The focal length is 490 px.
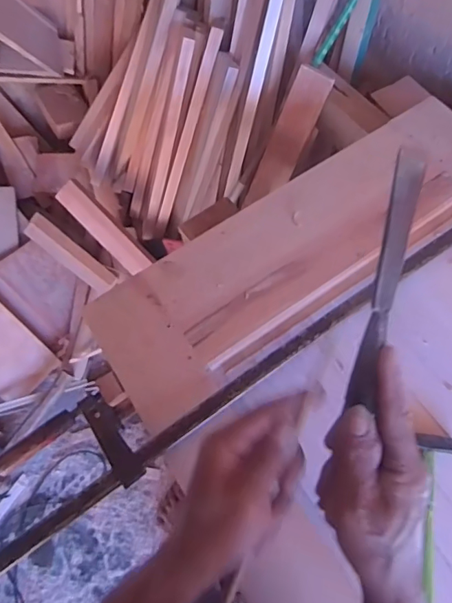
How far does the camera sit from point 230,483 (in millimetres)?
338

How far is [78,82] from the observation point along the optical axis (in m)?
1.605

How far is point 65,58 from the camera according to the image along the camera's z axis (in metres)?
1.549

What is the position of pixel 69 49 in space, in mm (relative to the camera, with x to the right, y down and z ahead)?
(-486, -793, 1543)

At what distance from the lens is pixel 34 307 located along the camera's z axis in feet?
5.132

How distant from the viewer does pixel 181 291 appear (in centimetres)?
79.8

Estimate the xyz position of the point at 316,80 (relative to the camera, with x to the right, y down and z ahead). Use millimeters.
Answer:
(192, -470, 1002)

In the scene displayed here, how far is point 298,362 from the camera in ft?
2.346

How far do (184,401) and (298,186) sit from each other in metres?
0.419

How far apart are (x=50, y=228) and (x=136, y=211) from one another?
260mm

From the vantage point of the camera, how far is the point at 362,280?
770 mm

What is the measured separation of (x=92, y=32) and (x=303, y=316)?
4.100ft

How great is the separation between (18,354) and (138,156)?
0.673 metres

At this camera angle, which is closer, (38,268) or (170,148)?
(170,148)

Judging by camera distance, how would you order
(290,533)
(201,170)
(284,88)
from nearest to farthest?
(290,533)
(284,88)
(201,170)

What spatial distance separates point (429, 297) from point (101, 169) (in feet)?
3.596

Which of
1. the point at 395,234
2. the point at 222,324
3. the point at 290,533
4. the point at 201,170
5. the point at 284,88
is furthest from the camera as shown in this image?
the point at 201,170

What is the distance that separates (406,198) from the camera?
32.8cm

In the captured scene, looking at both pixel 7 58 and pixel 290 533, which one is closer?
pixel 290 533

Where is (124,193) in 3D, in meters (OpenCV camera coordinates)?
(-0.313, -0.340, 1.549)

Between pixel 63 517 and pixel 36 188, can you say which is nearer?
pixel 63 517

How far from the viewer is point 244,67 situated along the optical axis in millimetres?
1099

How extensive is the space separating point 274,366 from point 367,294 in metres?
0.187
